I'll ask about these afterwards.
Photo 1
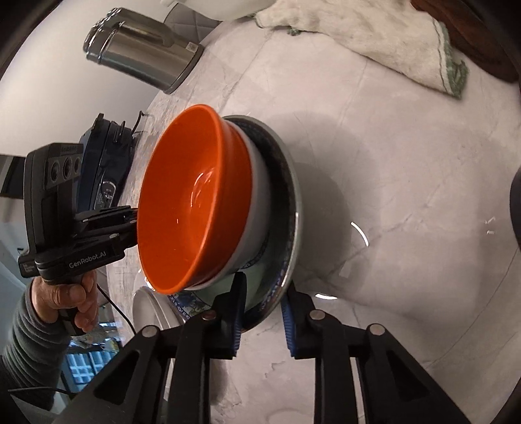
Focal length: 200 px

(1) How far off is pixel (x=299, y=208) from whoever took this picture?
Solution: 0.083 meters
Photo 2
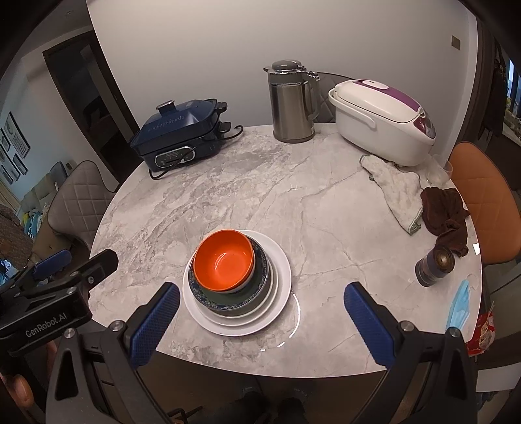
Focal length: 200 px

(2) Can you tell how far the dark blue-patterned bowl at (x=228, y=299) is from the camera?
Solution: 0.317 meters
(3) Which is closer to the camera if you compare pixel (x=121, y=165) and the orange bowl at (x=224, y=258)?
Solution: the orange bowl at (x=224, y=258)
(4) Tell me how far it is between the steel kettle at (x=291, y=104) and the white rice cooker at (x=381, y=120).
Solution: 0.272 meters
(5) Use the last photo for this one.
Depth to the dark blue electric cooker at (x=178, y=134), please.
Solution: 0.540 meters
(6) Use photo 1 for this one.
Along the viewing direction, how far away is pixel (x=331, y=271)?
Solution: 0.123 meters
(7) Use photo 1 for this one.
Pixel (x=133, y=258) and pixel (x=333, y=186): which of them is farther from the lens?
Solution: pixel (x=133, y=258)
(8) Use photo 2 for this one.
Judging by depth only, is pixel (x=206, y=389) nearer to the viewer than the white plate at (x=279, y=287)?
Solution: no
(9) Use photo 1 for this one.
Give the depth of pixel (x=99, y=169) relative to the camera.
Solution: 0.384 meters
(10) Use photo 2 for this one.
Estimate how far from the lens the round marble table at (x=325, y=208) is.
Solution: 0.459 meters
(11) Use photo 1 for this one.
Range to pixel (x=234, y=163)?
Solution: 0.071 meters
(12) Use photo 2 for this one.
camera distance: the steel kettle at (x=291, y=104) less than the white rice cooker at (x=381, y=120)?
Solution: no
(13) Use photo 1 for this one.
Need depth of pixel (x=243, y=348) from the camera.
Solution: 0.161 meters
